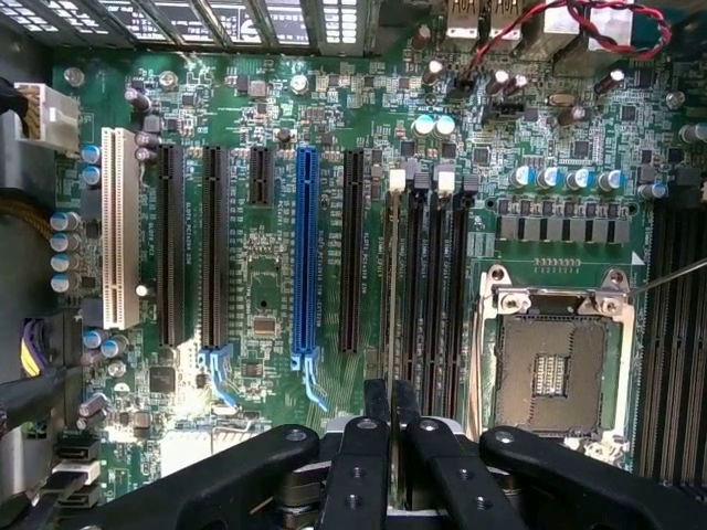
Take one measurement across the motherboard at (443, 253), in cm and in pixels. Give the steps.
True span ~ 26.6 cm
Edges: (65, 276), (649, 242)
Apparent span = sqrt((649 - 65)**2 + (276 - 242)**2) = 585 px
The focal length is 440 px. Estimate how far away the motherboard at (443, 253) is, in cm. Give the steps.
Depth = focal length * true span / apparent span = 440 * 26.6 / 585 = 20.0 cm
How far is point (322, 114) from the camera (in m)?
0.193
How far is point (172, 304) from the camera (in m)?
0.189
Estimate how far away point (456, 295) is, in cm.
19.8
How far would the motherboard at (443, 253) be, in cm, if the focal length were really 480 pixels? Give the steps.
Depth = focal length * true span / apparent span = 480 * 26.6 / 585 = 21.8 cm
